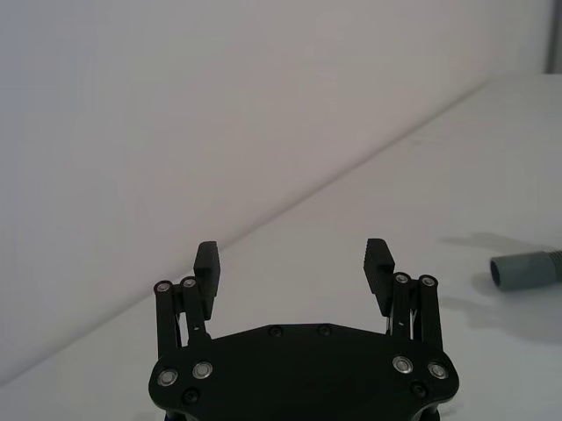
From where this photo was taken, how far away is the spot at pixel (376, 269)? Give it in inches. 5.9
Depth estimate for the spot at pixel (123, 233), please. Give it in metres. 0.353
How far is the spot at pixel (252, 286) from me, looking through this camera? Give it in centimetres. 34.4
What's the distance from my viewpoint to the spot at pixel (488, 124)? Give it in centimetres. 61.3
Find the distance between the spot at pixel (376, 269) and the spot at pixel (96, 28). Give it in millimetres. 299
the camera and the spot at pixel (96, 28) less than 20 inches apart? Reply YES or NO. YES.
